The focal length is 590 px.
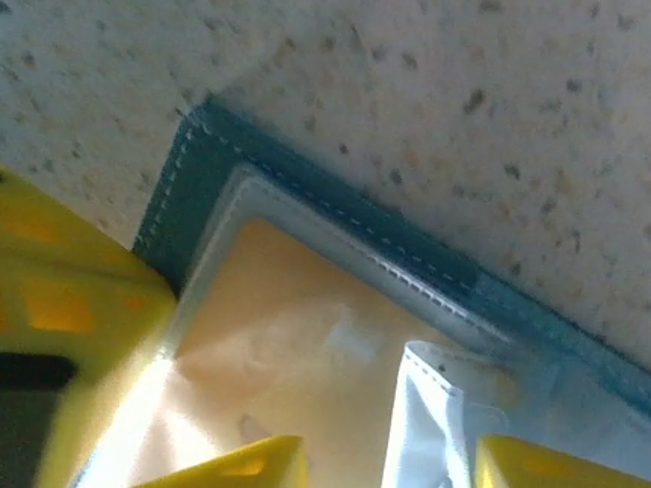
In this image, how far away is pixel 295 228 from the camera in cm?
10.7

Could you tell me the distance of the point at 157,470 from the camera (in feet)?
0.43

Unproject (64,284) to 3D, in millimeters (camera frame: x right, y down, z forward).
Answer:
(-39, 6, 92)

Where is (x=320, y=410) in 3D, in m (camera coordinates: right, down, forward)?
(-0.001, 0.031, 0.109)

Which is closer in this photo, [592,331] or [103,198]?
[592,331]

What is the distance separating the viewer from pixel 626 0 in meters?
0.08

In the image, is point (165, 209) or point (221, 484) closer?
point (221, 484)

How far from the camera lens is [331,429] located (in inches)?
4.32

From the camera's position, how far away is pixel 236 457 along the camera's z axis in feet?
0.28

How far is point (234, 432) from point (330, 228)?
45 millimetres

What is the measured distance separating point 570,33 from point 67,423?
0.09 metres

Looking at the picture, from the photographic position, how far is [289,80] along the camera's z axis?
0.10 m

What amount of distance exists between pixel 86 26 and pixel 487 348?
9.0 centimetres

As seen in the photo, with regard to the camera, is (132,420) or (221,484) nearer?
(221,484)

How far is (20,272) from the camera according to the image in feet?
0.29

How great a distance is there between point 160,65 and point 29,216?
3.4cm

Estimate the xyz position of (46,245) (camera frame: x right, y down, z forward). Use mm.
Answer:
(-44, 0, 98)

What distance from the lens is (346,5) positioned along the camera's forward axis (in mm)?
94

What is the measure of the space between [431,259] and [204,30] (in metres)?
0.06

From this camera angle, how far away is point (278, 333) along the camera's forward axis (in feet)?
0.36

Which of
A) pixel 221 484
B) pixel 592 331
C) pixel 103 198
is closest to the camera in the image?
pixel 221 484

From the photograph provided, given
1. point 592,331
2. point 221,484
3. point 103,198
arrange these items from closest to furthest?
point 221,484 < point 592,331 < point 103,198

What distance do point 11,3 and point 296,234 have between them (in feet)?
0.22
